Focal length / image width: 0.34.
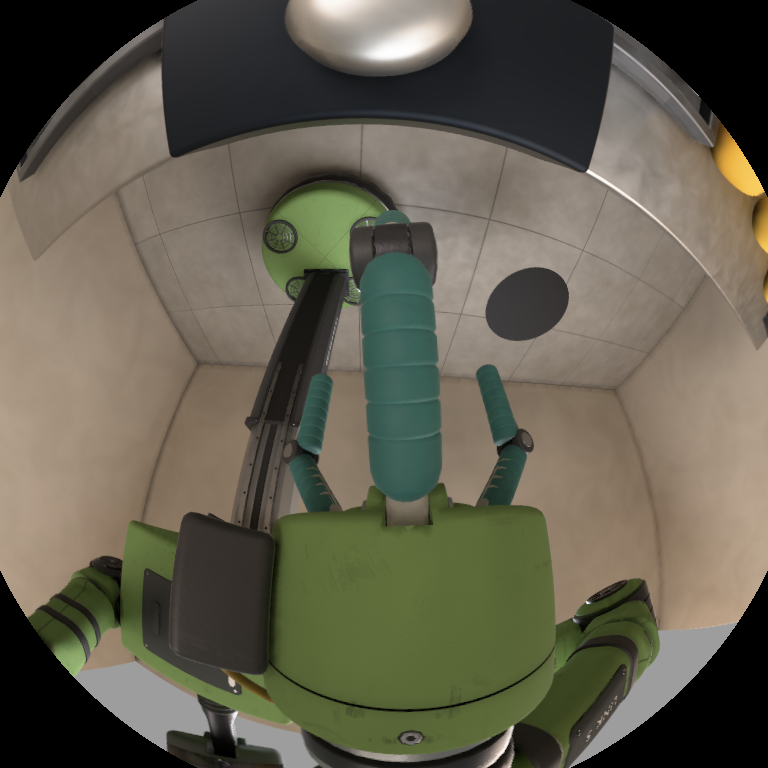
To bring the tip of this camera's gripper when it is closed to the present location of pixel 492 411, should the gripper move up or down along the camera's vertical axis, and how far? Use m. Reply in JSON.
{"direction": "down", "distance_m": 0.038}

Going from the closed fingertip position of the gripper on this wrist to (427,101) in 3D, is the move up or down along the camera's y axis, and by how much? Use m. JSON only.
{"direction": "up", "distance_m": 0.166}

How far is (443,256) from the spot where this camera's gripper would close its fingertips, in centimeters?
111.2

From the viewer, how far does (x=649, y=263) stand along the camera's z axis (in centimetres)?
81.0

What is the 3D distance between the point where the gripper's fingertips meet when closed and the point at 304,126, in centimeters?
22.5

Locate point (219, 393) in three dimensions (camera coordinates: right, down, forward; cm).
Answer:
(-116.4, 6.7, 156.6)

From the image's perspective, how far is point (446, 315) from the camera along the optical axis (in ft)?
4.39

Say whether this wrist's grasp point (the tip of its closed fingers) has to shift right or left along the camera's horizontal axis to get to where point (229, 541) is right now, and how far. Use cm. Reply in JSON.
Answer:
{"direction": "left", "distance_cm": 4.1}

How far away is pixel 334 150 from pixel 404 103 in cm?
92.0

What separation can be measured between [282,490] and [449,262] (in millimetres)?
1117

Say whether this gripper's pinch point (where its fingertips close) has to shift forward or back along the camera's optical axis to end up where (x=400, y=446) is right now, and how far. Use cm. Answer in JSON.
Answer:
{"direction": "back", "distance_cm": 9.0}

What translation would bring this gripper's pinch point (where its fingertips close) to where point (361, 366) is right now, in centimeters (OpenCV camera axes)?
(-15.9, -9.3, 158.2)

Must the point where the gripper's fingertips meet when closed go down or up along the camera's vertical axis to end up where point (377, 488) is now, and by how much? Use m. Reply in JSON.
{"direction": "down", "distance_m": 0.044}

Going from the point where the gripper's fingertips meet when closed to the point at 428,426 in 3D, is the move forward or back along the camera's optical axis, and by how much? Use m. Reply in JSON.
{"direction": "back", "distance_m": 0.089}

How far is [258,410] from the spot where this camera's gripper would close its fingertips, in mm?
502

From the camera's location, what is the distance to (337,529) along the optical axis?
4.0cm

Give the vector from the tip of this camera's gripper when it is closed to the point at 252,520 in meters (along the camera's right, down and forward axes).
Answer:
(-0.256, 0.280, 0.262)

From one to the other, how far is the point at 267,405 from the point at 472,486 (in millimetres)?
1210

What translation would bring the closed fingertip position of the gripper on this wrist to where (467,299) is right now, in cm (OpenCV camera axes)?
(42.5, -41.5, 111.2)

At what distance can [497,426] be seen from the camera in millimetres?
119
